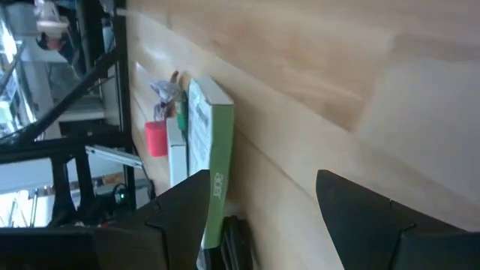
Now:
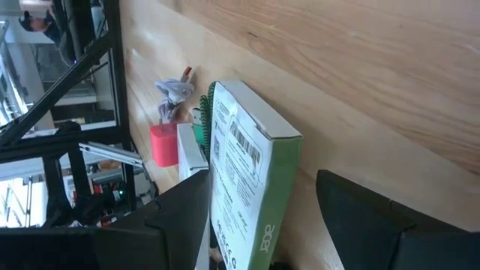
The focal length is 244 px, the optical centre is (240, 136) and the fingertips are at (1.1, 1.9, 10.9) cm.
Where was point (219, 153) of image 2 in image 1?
[191, 131]
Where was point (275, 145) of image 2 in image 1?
[214, 109]
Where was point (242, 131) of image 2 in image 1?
[201, 107]
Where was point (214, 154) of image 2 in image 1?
[189, 134]
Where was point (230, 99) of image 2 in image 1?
[197, 88]
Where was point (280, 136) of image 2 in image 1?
[219, 103]
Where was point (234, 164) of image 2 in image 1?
[198, 134]
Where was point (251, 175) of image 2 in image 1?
[205, 136]
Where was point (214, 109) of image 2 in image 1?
[189, 99]
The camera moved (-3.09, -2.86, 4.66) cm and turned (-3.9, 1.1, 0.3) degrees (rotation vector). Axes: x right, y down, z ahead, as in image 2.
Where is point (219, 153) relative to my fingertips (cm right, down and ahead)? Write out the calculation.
Match in image 1: (191, 131)
Lens distortion: small
Corrected for the turn = (191, 131) rotated by (3.9, -1.1, -0.3) degrees = (186, 115)
Parallax in y = 115 - 153 = -38 px
Pixels from centre = 115 - 136 = -21 px
Depth = (focal length · move down - pixels from centre · move ahead) / parallax = (244 · (-2.86) - (-21) · 4.66) / (-38) = (-697.84 - (-97.86)) / (-38) = -599.98 / (-38) = 15.8 cm
Right of the camera = (x - centre x) · depth / focal length = (219 - 240) · 15.8 / 244 = -1.4 cm
Down from the camera = (y - centre y) · depth / focal length = (153 - 136) · 15.8 / 244 = 1.1 cm
From the fingertips = (right, down, depth) - fingertips = (-1.4, 1.1, 15.8) - (1.1, 1.9, 10.9) = (-2.5, -0.8, 4.9) cm
If I closed now, would that point be between the fingertips? no
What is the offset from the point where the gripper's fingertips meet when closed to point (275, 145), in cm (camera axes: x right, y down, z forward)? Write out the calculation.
Match in image 1: (214, 109)
Lens distortion: small
Corrected for the turn = (214, 109) rotated by (3.9, -1.1, -0.3) degrees = (209, 92)
Parallax in x = 209 - 275 = -66 px
Pixels from centre = 209 - 240 = -31 px
Depth = (focal length · move right - pixels from centre · move ahead) / parallax = (244 · (-3.09) - (-31) · 4.66) / (-66) = (-753.96 - (-144.46)) / (-66) = -609.5 / (-66) = 9.2 cm
Right of the camera = (x - centre x) · depth / focal length = (275 - 240) · 9.2 / 244 = 1.3 cm
Down from the camera = (y - centre y) · depth / focal length = (145 - 136) · 9.2 / 244 = 0.3 cm
From the fingertips = (right, down, depth) - fingertips = (1.3, 0.3, 9.2) - (1.1, 1.9, 10.9) = (0.2, -1.6, -1.7) cm
If I closed now, would that point be between the fingertips? no
